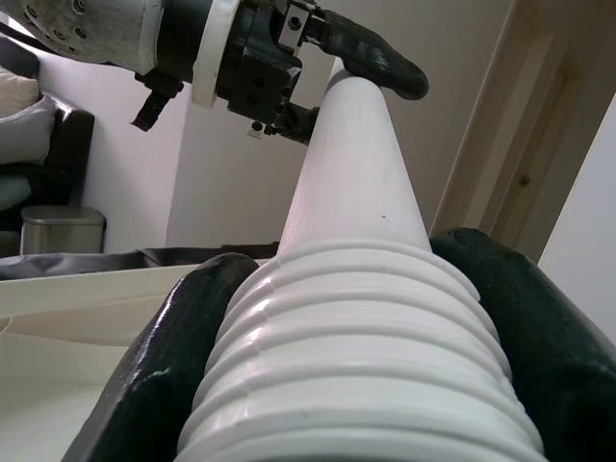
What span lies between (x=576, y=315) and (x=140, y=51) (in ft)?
0.616

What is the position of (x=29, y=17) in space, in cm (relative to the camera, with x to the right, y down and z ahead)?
(-12.0, -9.0, 16.9)

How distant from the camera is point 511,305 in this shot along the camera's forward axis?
0.064 m

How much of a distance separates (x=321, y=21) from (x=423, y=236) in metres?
0.134

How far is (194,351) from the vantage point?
62 millimetres

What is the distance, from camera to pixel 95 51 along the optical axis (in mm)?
176

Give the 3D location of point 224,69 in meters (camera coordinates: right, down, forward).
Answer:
(-0.038, -0.071, 0.177)

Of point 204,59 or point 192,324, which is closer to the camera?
point 192,324

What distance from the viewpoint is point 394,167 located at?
0.097 m

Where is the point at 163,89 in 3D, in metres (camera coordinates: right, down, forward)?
(-0.072, -0.068, 0.193)

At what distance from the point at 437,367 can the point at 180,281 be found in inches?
1.94

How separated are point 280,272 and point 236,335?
0.039 feet

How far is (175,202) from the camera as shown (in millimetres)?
868

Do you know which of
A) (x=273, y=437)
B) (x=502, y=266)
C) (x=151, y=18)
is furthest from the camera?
(x=151, y=18)

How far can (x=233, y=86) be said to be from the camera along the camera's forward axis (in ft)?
0.597

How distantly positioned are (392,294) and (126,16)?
17.0 cm

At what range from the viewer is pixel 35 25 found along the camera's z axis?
0.564ft

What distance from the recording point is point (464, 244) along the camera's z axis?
0.077 meters

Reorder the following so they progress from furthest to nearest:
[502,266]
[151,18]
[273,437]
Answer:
[151,18] > [502,266] > [273,437]

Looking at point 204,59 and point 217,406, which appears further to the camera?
point 204,59

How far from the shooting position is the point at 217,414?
0.179 feet

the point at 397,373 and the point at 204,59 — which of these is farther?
the point at 204,59

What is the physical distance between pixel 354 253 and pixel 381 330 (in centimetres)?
1.3
